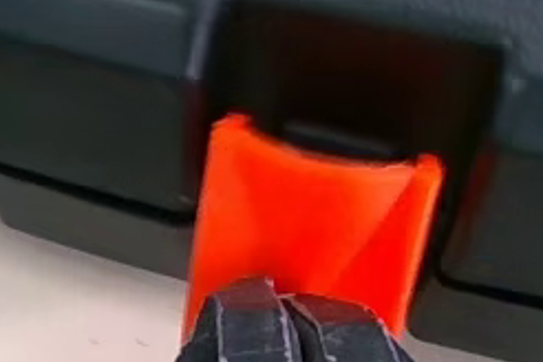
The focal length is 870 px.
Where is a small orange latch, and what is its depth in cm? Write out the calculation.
Position in the image: (329, 226)
Edge pixels: (196, 220), (420, 258)
Span in the image = √((420 − 196)² + (258 − 220)²) = 227 px
Actual span ≈ 2.9 cm
Distance from the camera = focal length × actual span / span in the image = 870 × 2.9 / 227 = 11.1 cm
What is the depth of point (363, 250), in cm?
10.7
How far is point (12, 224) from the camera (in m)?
0.17
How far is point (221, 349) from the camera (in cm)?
7.7
